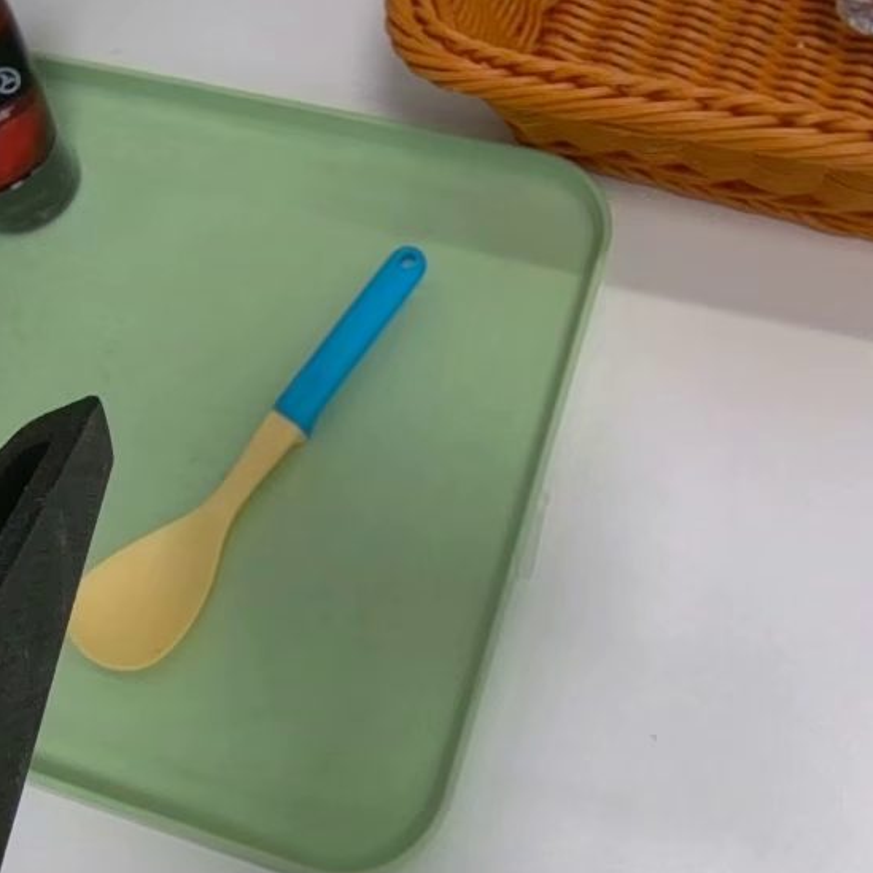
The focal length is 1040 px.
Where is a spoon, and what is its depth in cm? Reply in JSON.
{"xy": [143, 592], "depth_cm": 34.8}
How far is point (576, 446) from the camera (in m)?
0.361
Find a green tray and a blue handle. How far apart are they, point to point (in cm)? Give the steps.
Green tray: at (271, 748), depth ~ 33.3 cm
Blue handle: at (356, 329), depth ~ 36.3 cm
Gap in the image plane ~ 14.1 cm
Depth gap = 36.3 - 33.3 = 3.0 cm
Distance = sqrt(gap in the image plane**2 + depth gap**2) = sqrt(14.1**2 + 3.0**2) = 14.4 cm
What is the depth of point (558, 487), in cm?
35.7
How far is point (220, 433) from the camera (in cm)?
37.3
